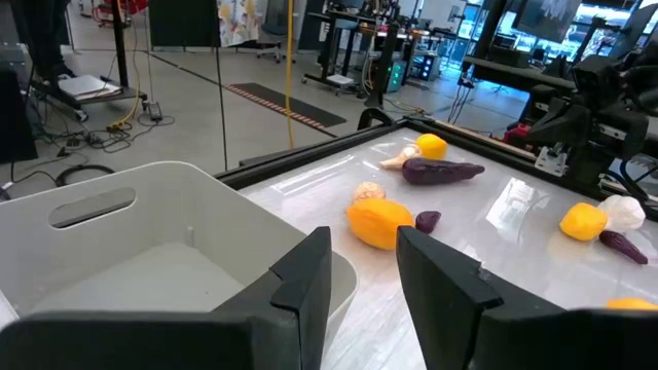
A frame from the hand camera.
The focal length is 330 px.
[request] Along the gripper's pointing direction, would the yellow fruit at (375, 215) lie beyond a 9 centimeters advance?
[reply] yes
[request] Is the small purple eggplant at (428, 217) sitting left or right of the fingertips?
[reply] right
[request] How far forward along the gripper's pointing direction does the small purple eggplant at (428, 217) sit relative to the gripper's fingertips? (in cm) A rough figure will do.
[reply] 27 centimeters
